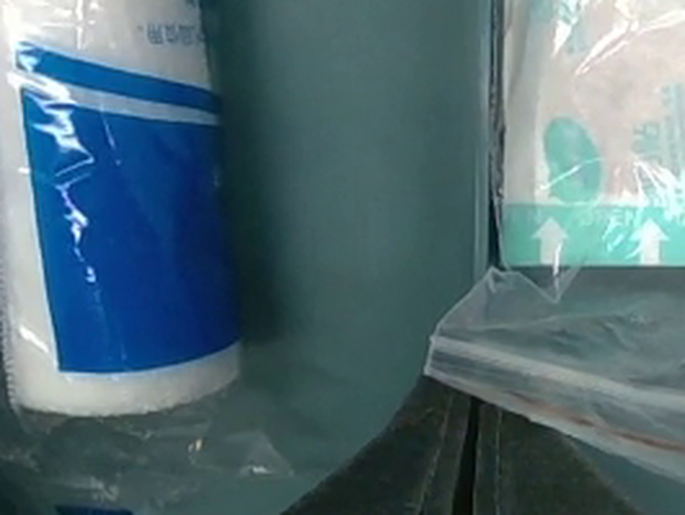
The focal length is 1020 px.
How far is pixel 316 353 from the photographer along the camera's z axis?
0.496ft

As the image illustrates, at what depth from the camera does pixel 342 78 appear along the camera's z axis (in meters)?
0.147

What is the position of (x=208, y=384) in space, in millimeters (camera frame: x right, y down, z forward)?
(-17, 16, 137)

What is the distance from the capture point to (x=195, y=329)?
134 mm

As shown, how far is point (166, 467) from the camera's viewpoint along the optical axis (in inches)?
5.85

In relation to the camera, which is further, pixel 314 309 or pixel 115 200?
pixel 314 309

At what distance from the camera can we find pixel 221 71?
149 mm

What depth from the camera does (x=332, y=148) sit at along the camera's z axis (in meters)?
0.148

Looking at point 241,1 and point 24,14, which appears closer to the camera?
point 24,14

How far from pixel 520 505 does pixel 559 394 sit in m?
0.038

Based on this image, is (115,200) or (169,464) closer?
(115,200)

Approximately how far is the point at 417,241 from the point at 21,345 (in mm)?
54

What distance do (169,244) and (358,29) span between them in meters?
0.042

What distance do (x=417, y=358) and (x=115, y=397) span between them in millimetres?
42

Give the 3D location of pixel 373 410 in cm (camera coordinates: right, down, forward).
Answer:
(0.5, 2.2, 15.0)

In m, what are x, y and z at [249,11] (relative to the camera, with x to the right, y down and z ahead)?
(-0.013, -0.035, 0.147)

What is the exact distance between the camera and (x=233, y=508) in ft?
0.503

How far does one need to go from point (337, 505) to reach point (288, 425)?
6.3 cm

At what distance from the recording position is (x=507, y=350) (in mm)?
130

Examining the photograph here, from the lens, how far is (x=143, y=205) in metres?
0.129

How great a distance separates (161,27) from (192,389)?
45 millimetres
